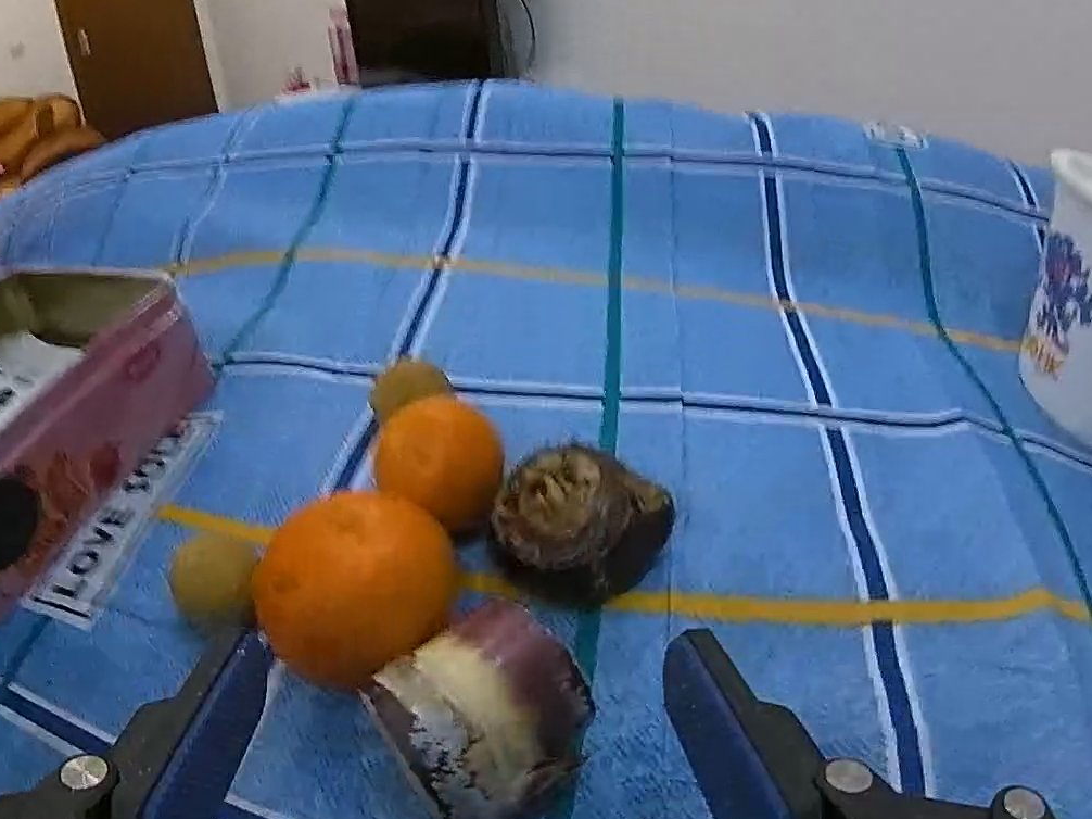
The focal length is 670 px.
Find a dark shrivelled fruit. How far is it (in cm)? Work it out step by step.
Position in the image: (580, 524)
Opposite edges: (502, 486), (652, 570)
Size in the image = √((652 - 502)² + (570 - 486)²) = 172 px
True size ≈ 4.2 cm
Depth = focal length × true size / size in the image = 670 × 4.2 / 172 = 16.4 cm
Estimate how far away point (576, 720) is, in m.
0.116
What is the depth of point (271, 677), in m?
0.153
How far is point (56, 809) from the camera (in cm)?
6.2
